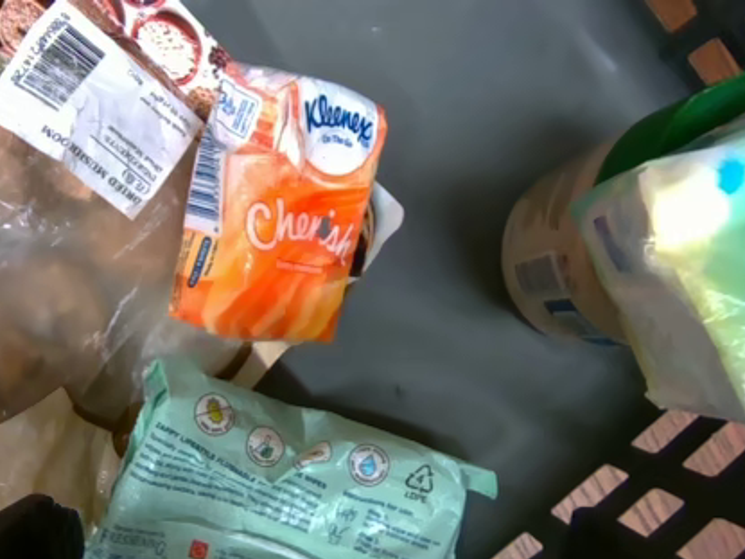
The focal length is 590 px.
Question: left or right: gripper position relative to the green packet near [279, 513] in the image?
Answer: right

Question: Would driving the gripper straight ahead miss the orange tissue pack near [279, 216] by a margin greater than 15 millimetres? (Y/N)
Answer: Y

Question: Which way in the image, up or down, should the robot move the orange tissue pack near [279, 216] to put it at the green packet near [279, 513]?
Answer: down

